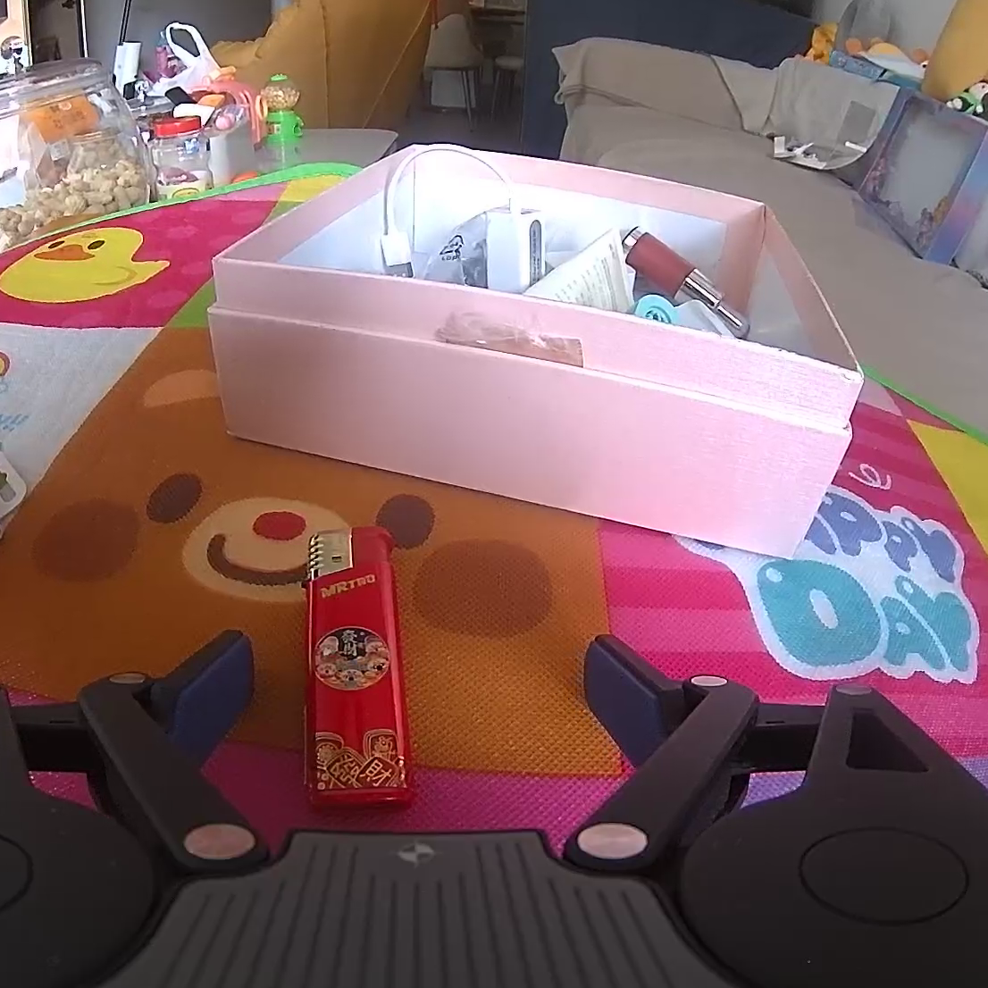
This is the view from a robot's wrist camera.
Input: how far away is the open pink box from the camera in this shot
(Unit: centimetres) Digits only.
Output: 19.2
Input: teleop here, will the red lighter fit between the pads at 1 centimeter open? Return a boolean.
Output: False
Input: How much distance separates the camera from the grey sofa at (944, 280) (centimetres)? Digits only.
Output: 66.9
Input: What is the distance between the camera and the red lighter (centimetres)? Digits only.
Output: 15.0
